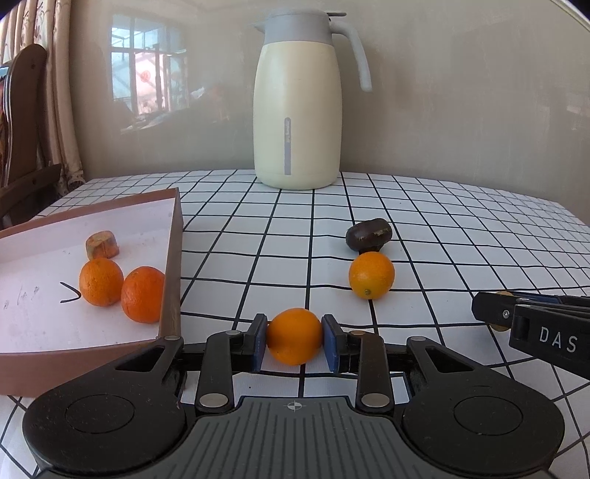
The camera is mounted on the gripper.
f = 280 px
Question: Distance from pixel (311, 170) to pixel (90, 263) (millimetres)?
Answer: 289 millimetres.

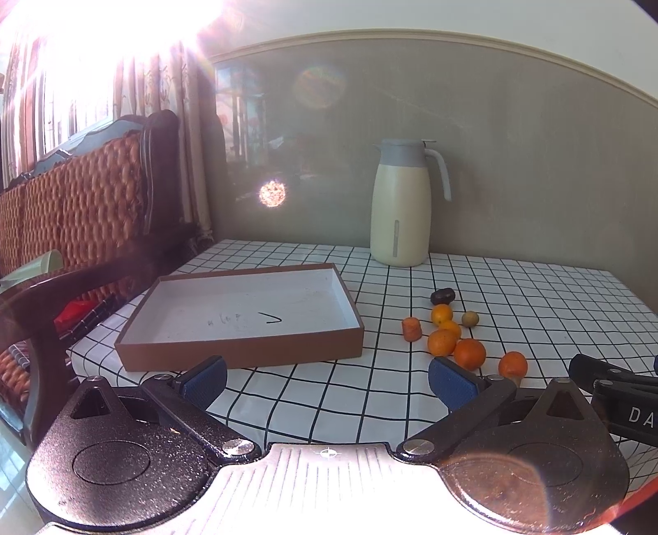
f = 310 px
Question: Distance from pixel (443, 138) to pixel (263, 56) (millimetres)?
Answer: 505 millimetres.

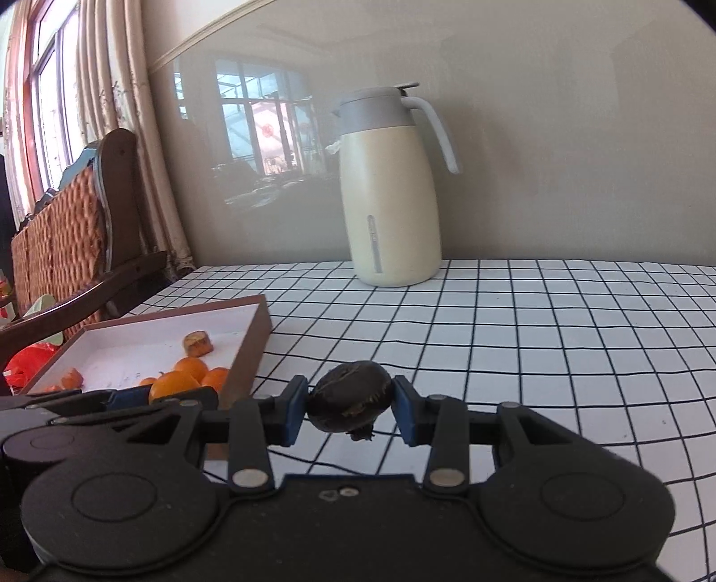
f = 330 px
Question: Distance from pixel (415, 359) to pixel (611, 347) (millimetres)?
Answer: 199 millimetres.

